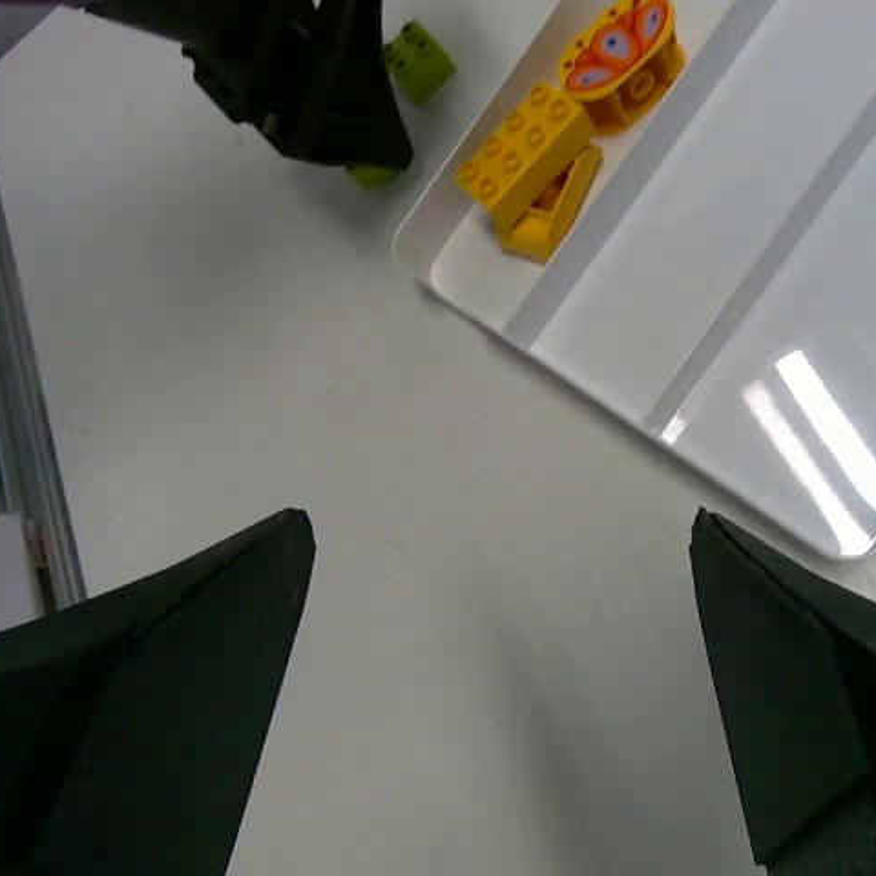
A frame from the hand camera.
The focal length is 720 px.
Quick check: width of the orange-yellow brick located at <517, 163>? Give it in cm. Answer in JSON. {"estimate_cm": 3.6}
Guess the length of the orange-yellow brick located at <517, 163>. Give it in cm. Answer in JSON. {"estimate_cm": 6.4}
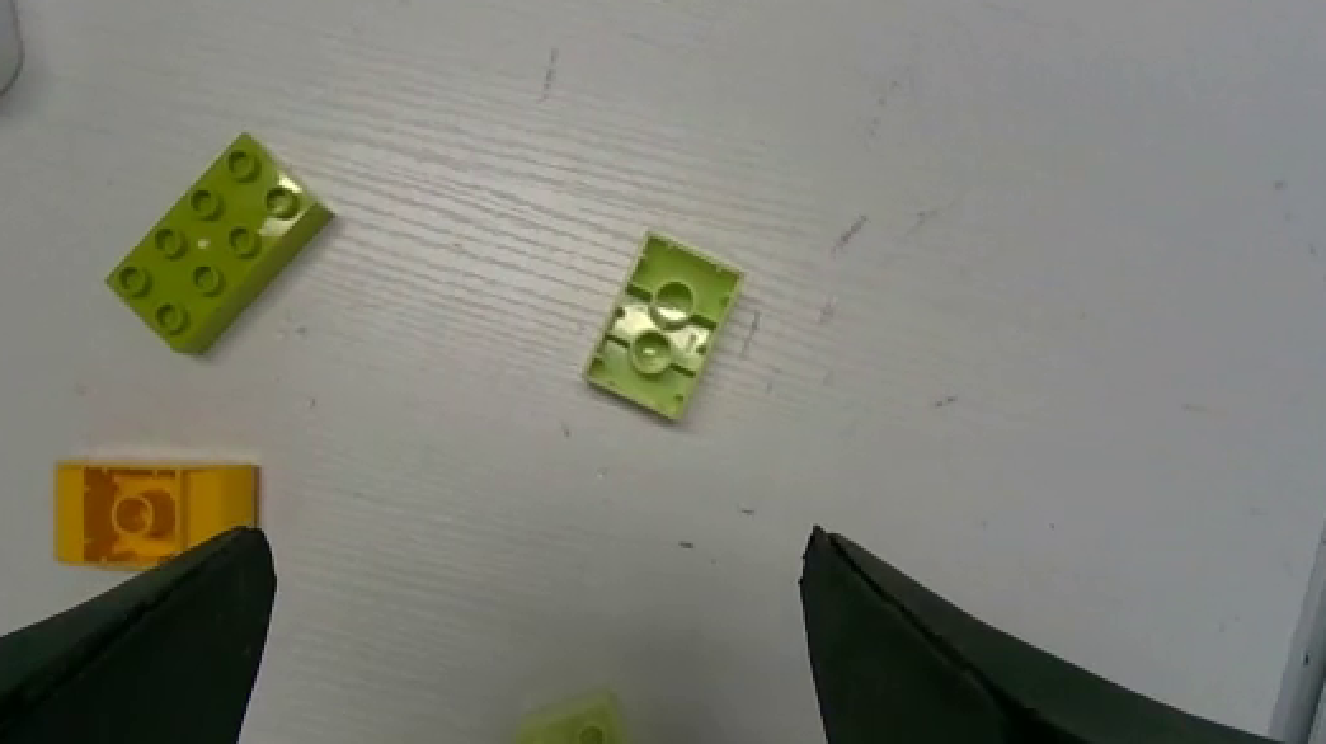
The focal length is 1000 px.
Quick check: width of the lime green lego located at <240, 224>? Give it in cm. Answer in JSON. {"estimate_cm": 3.5}
Guess the length of the lime green lego located at <240, 224>. Give it in cm. Answer in JSON. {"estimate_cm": 6.0}
